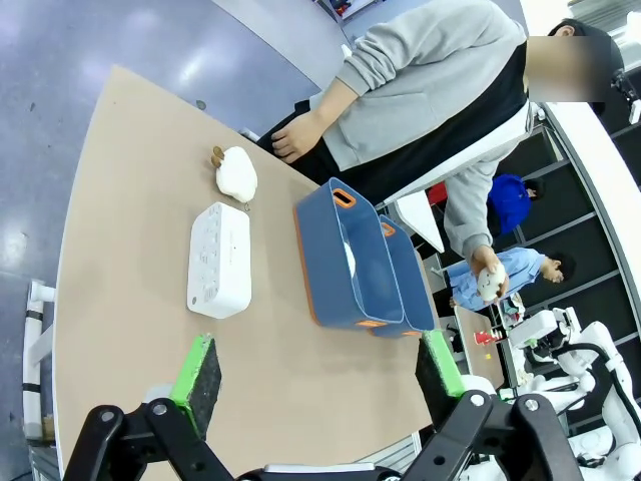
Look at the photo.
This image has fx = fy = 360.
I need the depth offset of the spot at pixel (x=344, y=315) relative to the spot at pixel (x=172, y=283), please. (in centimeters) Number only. 18.0
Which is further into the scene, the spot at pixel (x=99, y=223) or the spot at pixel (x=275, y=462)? spot at pixel (x=275, y=462)
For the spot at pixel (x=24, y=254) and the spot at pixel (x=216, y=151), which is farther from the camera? spot at pixel (x=24, y=254)
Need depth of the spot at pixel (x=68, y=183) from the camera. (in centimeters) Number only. 110.4
